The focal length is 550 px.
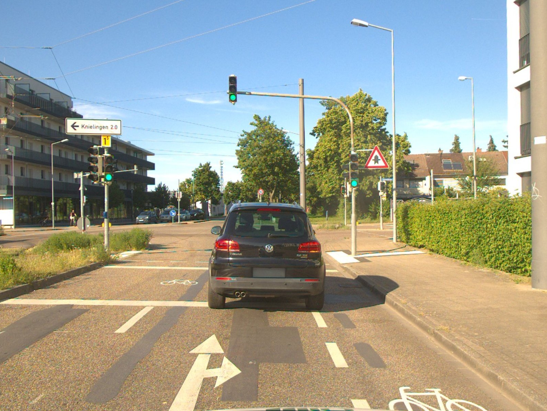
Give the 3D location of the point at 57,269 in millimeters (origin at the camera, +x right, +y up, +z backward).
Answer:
(-4744, -1331, -12185)

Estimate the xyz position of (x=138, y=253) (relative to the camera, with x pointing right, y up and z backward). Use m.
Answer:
(-4.73, -1.60, -19.46)

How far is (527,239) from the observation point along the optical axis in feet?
36.8

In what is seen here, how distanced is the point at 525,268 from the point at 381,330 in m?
5.69

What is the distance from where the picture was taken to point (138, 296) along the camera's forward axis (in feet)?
32.2

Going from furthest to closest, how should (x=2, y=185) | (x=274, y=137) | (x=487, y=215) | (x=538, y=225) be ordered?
(x=274, y=137) → (x=2, y=185) → (x=487, y=215) → (x=538, y=225)

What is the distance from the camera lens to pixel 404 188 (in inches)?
2756

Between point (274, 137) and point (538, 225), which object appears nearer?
point (538, 225)

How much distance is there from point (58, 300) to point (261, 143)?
5791 centimetres

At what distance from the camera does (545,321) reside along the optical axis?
694 cm

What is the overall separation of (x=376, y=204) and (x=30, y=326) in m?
43.6

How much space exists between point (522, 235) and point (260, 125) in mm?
57234

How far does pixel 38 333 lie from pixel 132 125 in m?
12.4

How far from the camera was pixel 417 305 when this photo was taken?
8.54 m

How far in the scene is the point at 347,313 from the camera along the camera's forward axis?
8.41 m

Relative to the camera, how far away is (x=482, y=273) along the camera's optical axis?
1208cm

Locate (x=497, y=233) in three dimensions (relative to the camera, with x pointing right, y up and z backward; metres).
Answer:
(5.09, -0.61, -12.46)

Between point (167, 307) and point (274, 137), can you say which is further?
point (274, 137)

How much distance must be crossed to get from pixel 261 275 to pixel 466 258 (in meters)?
8.95

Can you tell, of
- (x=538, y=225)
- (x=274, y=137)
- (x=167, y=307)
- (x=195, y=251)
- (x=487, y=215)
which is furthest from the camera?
(x=274, y=137)

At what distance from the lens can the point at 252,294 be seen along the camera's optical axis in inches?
316

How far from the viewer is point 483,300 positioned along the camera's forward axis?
342 inches

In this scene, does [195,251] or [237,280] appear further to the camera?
[195,251]
